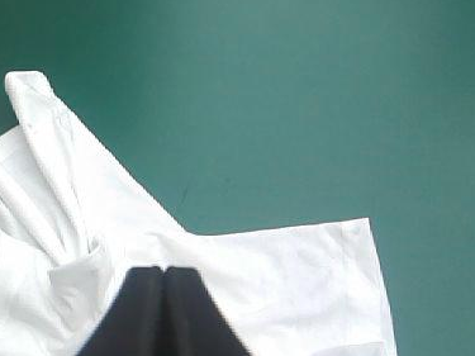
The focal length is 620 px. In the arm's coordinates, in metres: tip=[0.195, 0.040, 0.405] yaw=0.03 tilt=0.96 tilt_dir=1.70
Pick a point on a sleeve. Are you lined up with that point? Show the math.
Sleeve: pixel (322, 303)
Where the gripper would land if lowered vertically: below the picture
Gap right in the picture ~ 0.075 m
Gap up in the picture ~ 0.115 m
Picture right, in the arm's axes = (cos(yaw), sin(yaw)) = (cos(0.03), sin(0.03)) = (1.000, 0.030)
Picture up, in the arm's axes = (-sin(yaw), cos(yaw)) = (-0.030, 1.000)
Move = gap right * picture right + gap up * picture up = 0.075 * (1.000, 0.030) + 0.115 * (-0.030, 1.000) = (0.072, 0.117) m
Target = tip + move = (0.195, 0.040) + (0.072, 0.117) = (0.267, 0.157) m
Length of the move = sqrt(0.072**2 + 0.117**2) = 0.137 m
Lined up (within 0.02 m)? 0.137 >= 0.02, so no
